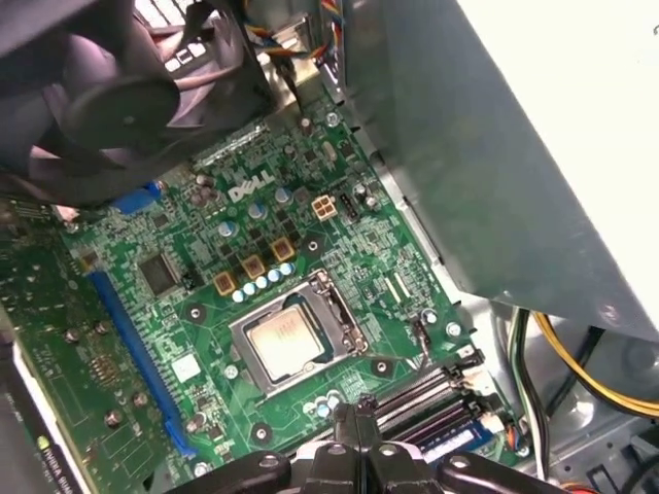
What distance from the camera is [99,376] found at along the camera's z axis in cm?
18.4

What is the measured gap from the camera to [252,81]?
0.504 feet

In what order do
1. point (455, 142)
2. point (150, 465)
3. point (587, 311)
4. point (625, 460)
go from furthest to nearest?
point (625, 460) → point (150, 465) → point (455, 142) → point (587, 311)

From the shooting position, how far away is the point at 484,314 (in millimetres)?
227

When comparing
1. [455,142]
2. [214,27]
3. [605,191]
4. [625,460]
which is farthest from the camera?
[625,460]

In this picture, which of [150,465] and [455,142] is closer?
[455,142]

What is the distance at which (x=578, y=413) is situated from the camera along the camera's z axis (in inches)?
8.82

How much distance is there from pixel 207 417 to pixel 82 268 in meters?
0.105

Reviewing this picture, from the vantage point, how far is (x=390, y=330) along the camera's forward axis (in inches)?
8.68

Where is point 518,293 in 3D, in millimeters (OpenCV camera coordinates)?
(66, 14, 140)

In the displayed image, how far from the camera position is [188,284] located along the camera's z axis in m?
0.224

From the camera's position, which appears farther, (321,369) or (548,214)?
(321,369)

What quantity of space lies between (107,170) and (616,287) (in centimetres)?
17.3

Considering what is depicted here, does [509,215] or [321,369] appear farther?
[321,369]

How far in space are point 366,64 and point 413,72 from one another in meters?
0.047

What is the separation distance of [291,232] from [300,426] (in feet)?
0.348

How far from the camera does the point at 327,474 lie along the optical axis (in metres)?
0.091

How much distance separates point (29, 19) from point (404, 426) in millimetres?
219

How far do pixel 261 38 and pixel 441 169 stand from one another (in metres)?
0.100

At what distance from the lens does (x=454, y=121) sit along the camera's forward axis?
0.115m

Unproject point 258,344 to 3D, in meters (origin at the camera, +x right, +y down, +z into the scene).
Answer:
(-0.037, 0.049, 0.218)

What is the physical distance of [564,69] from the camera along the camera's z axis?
0.080m

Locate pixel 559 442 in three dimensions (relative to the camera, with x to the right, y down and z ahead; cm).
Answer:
(12.8, 10.5, 22.4)
